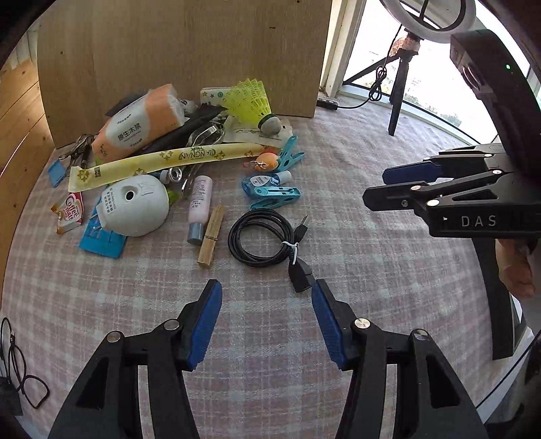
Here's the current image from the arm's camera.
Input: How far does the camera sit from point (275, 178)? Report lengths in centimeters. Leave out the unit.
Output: 21.8
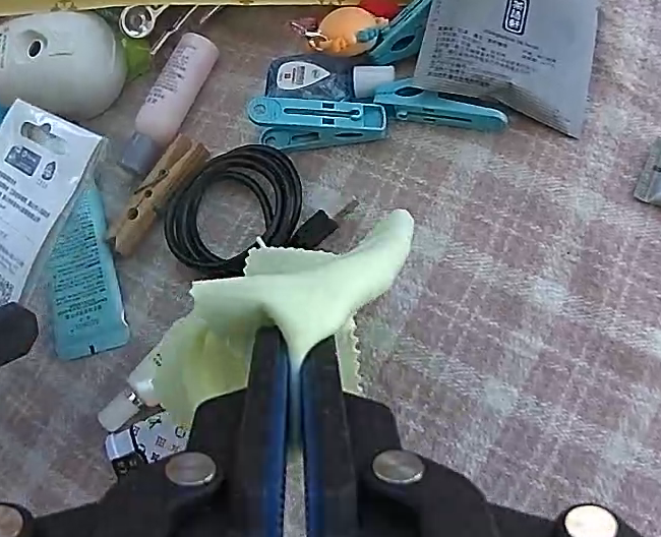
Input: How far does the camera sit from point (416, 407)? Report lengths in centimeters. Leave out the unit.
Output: 21.5
